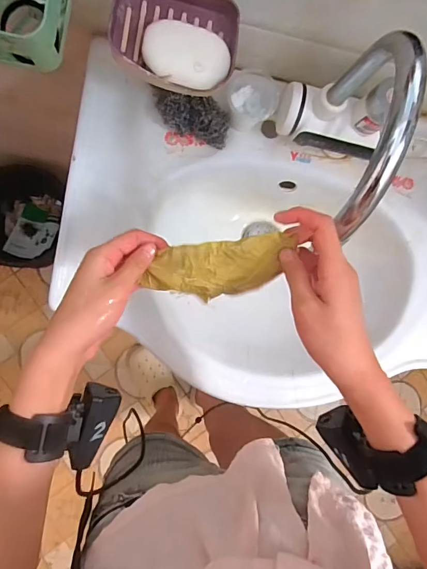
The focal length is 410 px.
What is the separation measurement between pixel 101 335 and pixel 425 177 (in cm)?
52.9

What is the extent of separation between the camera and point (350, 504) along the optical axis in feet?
1.506

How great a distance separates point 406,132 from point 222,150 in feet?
1.007

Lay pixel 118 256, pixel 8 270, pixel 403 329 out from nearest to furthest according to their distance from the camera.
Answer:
pixel 118 256, pixel 403 329, pixel 8 270

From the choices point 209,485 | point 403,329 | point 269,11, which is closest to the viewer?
point 209,485

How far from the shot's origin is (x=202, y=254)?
349 millimetres

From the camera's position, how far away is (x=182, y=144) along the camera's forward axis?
554mm

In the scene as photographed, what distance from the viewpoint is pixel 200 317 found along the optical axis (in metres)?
0.614

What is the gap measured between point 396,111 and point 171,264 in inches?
8.28

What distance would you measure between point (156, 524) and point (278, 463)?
14.9cm

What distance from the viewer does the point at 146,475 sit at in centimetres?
50.6

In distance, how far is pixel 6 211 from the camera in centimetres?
116.8

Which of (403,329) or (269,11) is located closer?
(269,11)

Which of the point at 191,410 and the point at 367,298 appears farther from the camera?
the point at 191,410

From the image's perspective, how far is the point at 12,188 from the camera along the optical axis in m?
1.181

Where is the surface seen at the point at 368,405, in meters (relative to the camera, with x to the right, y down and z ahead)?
(0.116, 0.090, 0.304)

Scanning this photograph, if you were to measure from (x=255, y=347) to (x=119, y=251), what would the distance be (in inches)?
12.42

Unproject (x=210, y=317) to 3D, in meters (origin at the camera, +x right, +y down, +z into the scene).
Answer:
(-0.005, 0.050, 0.622)

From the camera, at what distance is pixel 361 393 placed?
0.998 ft

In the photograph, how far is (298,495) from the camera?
44.1 cm

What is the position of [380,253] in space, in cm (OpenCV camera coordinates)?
(25.9, -4.8, 63.0)

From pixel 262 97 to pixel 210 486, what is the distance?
47.8cm

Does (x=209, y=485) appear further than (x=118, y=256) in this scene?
Yes
